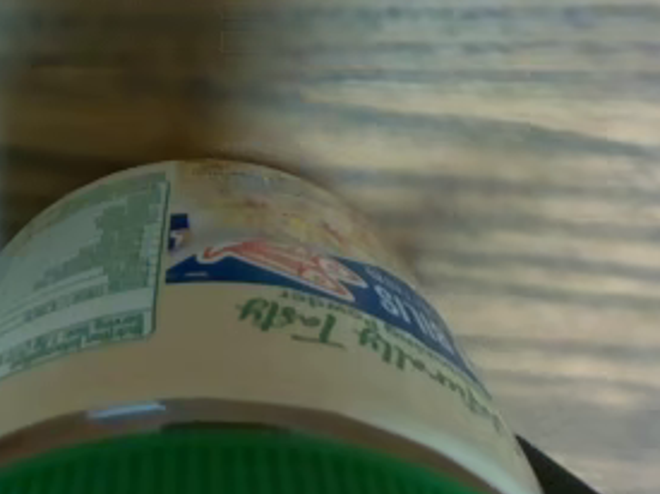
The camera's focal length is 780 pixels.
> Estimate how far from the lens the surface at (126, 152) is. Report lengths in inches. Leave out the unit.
4.2
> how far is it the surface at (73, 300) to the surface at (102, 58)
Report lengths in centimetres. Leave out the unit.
4.2
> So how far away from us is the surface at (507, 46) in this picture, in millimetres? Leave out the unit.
113
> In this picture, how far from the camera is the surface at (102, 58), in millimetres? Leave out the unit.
102
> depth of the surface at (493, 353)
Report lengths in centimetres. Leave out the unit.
13.7
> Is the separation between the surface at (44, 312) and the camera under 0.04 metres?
no
